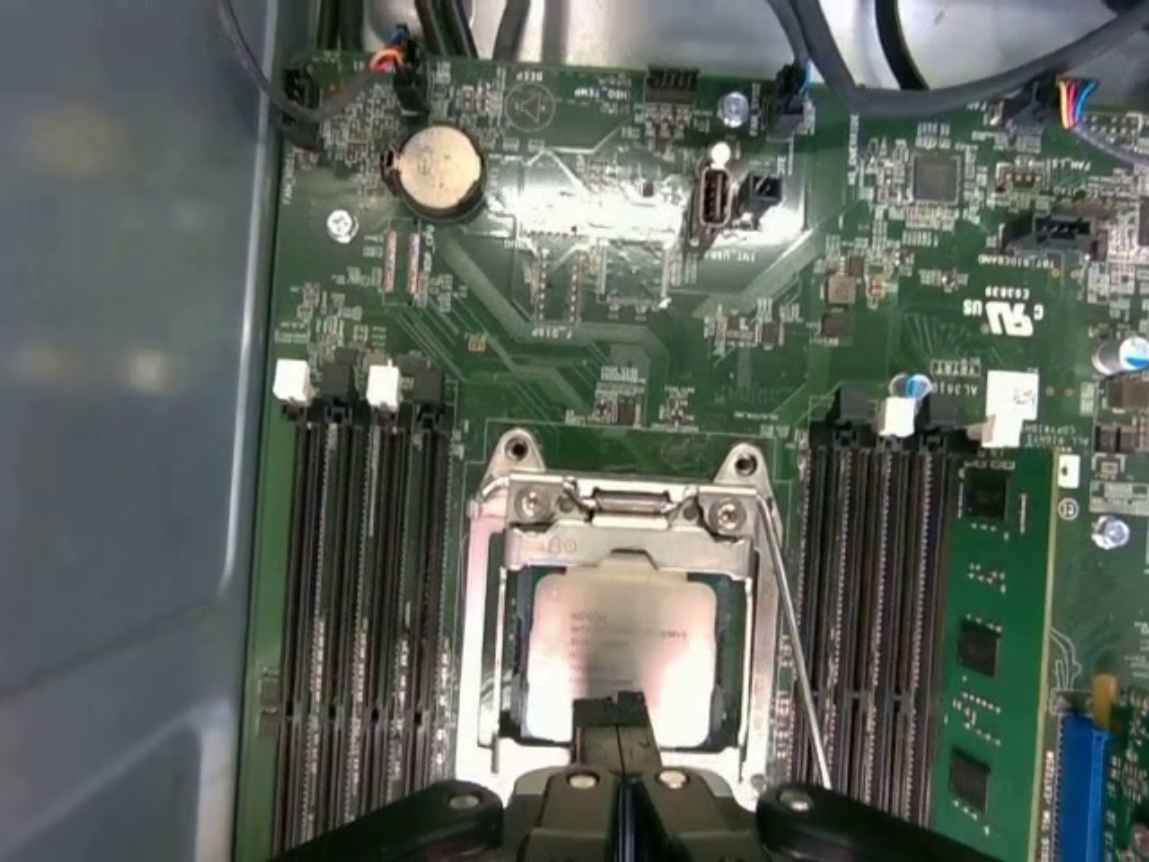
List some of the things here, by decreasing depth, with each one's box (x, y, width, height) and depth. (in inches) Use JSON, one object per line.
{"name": "green motherboard", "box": [237, 57, 912, 805], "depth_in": 6.9}
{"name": "black RAM slot", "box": [404, 424, 45, 368], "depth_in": 6.8}
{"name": "black RAM slot", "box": [363, 424, 46, 390], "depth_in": 6.7}
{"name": "black RAM slot", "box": [797, 429, 160, 393], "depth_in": 6.7}
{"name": "black RAM slot", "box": [345, 422, 45, 397], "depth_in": 6.7}
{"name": "black RAM slot", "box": [318, 424, 52, 407], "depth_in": 6.7}
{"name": "black RAM slot", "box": [336, 422, 45, 402], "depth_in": 6.7}
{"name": "black RAM slot", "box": [311, 426, 46, 409], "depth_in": 6.7}
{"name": "black RAM slot", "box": [298, 424, 48, 416], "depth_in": 6.7}
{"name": "black RAM slot", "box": [273, 420, 50, 435], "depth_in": 6.7}
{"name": "blue connector", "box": [1057, 715, 54, 147], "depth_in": 6.6}
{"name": "metal CPU socket frame", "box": [456, 429, 325, 379], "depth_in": 6.5}
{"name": "black USB port", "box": [698, 167, 34, 61], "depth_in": 6.4}

